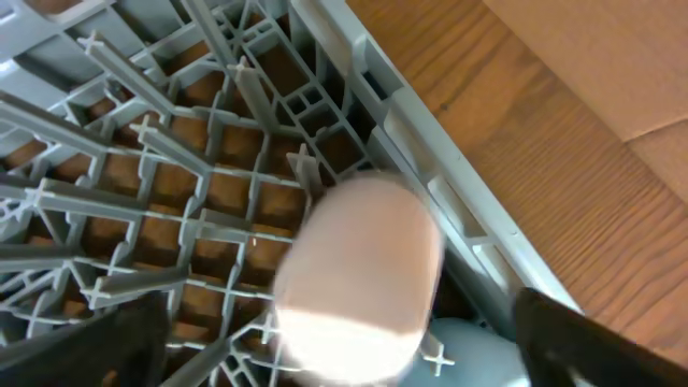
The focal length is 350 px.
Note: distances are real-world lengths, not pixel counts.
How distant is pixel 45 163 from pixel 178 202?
0.303 feet

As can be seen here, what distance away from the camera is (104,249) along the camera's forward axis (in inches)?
9.14

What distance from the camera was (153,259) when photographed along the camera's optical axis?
0.234 m

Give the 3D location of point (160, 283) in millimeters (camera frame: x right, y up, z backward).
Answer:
(-104, -53, -201)

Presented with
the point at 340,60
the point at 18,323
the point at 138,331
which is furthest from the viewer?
the point at 18,323

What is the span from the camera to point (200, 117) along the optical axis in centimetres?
24.3

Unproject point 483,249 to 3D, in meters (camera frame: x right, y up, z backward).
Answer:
(0.070, -0.029, -0.172)

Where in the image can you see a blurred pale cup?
[366, 268]

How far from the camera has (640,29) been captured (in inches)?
7.65

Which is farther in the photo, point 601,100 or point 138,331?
point 601,100

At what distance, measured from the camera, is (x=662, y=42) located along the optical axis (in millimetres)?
189

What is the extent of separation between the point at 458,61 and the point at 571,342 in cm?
24.3

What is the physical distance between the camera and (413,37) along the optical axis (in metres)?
0.274

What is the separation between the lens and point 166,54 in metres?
0.243

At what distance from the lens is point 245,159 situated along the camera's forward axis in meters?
0.247

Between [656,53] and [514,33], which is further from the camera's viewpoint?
[514,33]

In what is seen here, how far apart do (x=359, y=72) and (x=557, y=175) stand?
179 mm

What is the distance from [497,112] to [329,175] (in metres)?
0.137
